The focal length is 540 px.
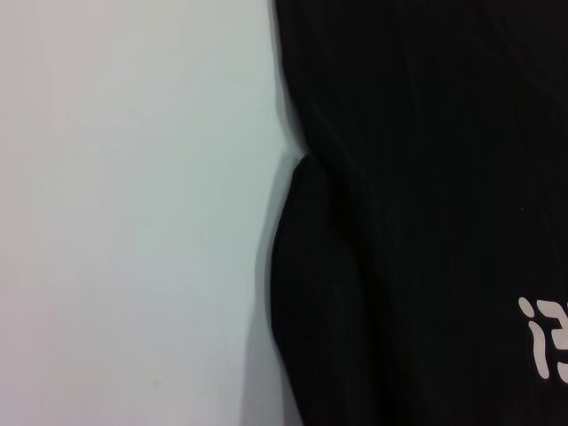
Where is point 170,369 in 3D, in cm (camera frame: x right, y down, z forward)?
(-3.6, 5.2, 18.2)

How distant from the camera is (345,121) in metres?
0.289

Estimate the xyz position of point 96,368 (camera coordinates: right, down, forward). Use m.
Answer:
(-0.056, 0.047, 0.168)

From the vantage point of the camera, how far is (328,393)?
0.706 feet

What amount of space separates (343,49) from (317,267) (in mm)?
147

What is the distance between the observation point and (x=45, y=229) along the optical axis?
0.175 metres

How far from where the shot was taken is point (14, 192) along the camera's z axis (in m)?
0.173

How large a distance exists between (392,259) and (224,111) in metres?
0.105

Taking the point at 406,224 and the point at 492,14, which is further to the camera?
the point at 492,14

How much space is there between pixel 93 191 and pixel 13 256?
3.6 centimetres

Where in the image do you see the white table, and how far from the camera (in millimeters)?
(133, 212), 197 millimeters

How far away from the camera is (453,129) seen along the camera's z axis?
36.3 cm

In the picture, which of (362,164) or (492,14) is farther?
(492,14)

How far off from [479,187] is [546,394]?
13.0 cm

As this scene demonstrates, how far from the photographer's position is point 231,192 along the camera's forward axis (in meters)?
0.229

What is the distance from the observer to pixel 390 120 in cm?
32.0

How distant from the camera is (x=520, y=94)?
460 millimetres

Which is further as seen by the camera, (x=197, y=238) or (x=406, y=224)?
(x=406, y=224)
